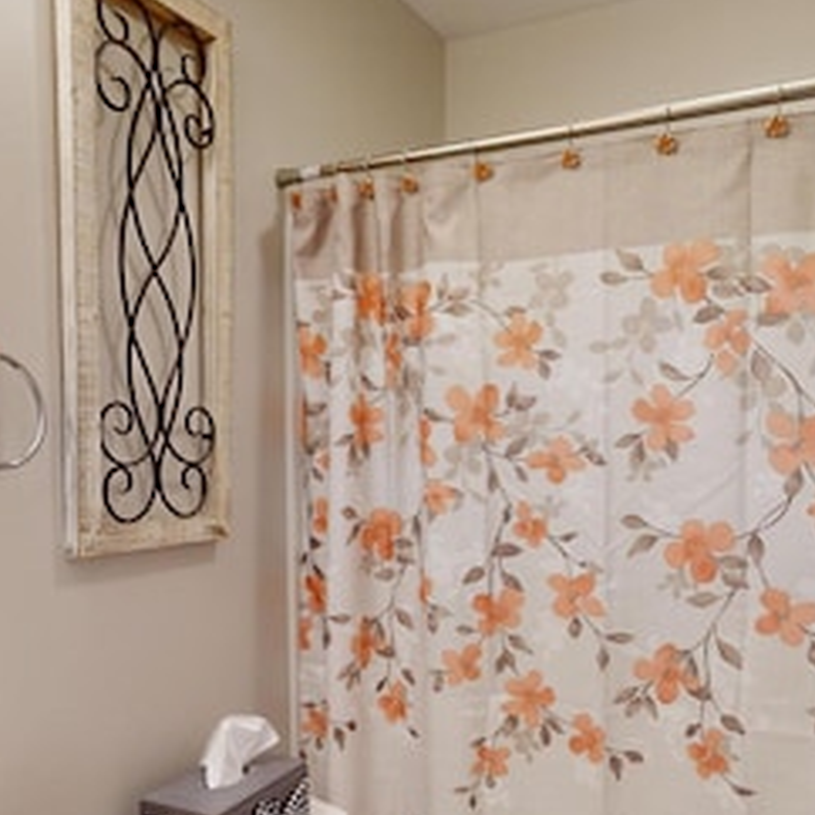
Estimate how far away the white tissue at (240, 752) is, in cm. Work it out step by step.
Edges: (204, 780), (268, 719)
Actual span ≈ 14.9 cm
Apparent span = √((268 - 204)² + (780 - 719)²) = 88 px
Focal length ≈ 880 px
Depth = focal length · actual span / apparent span = 880 · 14.9 / 88 = 149.0 cm
